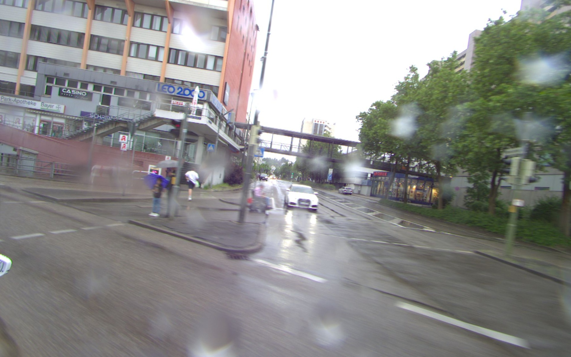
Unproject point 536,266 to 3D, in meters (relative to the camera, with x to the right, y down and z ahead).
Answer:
(6.59, 2.04, 7.76)

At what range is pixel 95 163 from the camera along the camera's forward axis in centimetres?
2143

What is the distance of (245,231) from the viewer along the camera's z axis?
26.9 ft

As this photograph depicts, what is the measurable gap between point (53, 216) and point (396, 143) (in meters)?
31.0

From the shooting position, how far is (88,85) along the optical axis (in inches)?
1245

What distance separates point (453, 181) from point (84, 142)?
4912 cm

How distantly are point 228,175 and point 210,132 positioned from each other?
16.9 ft

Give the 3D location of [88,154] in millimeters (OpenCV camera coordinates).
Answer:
(-14475, -2251, 21423)

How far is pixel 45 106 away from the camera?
31112mm

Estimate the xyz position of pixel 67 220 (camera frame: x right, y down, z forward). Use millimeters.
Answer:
(-5639, 840, 7546)

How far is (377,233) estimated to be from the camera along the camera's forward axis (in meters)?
11.7

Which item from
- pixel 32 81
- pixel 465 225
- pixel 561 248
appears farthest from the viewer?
pixel 32 81

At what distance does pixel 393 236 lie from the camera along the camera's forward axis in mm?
11511

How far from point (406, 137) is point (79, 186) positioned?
90.2 feet

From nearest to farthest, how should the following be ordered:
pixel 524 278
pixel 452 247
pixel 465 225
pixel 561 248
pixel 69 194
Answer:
pixel 524 278 < pixel 452 247 < pixel 69 194 < pixel 561 248 < pixel 465 225

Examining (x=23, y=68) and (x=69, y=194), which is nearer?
(x=69, y=194)

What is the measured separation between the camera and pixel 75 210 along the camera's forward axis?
9282 mm

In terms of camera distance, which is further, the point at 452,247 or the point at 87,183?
the point at 87,183

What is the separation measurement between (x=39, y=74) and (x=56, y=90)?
237cm

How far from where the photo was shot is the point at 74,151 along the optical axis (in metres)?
21.4

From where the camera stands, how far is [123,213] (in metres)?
9.76

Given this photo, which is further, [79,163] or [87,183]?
[79,163]

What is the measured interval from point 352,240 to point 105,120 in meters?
31.7
